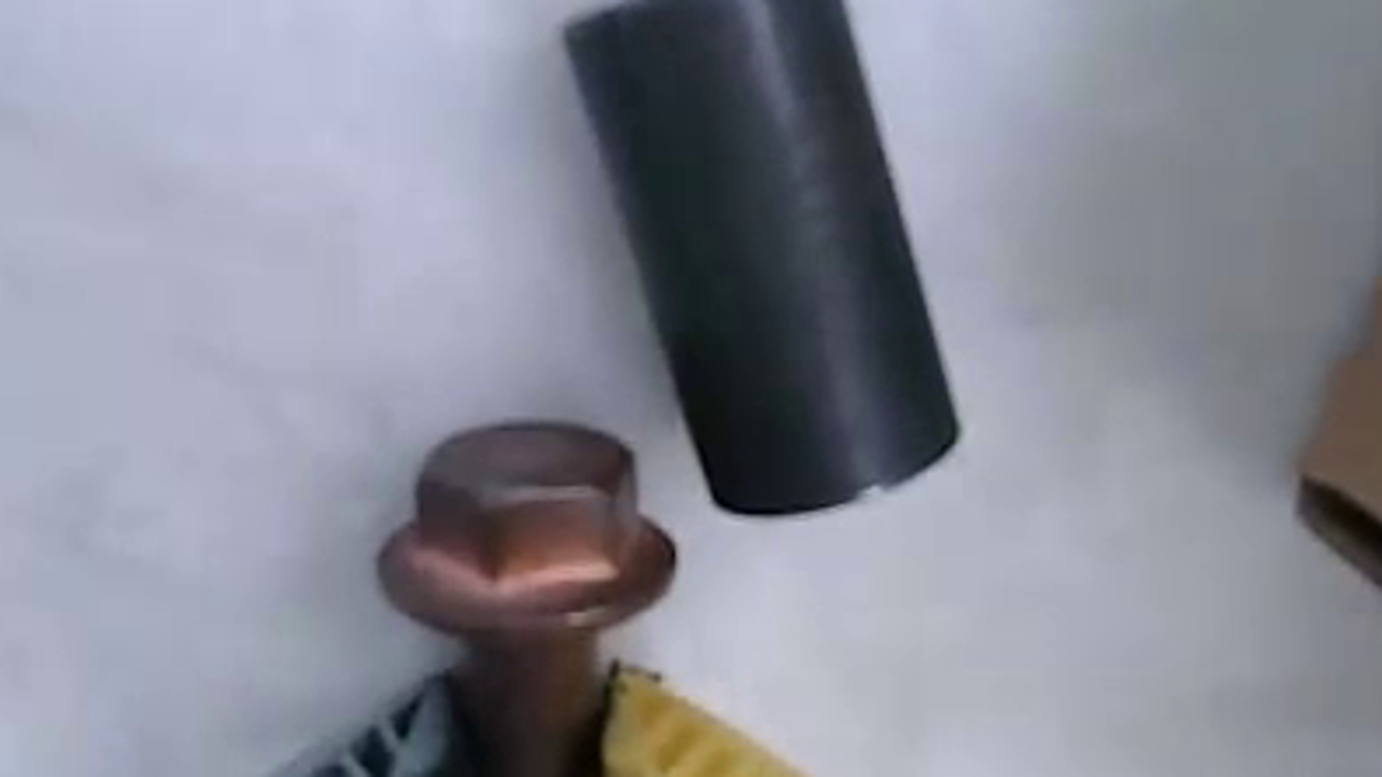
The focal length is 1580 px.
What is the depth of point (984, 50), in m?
0.129
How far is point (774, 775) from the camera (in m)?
0.112
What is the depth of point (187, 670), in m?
0.141
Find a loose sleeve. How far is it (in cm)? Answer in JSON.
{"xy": [767, 225], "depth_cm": 11.3}
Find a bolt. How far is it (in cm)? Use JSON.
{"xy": [526, 554], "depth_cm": 11.3}
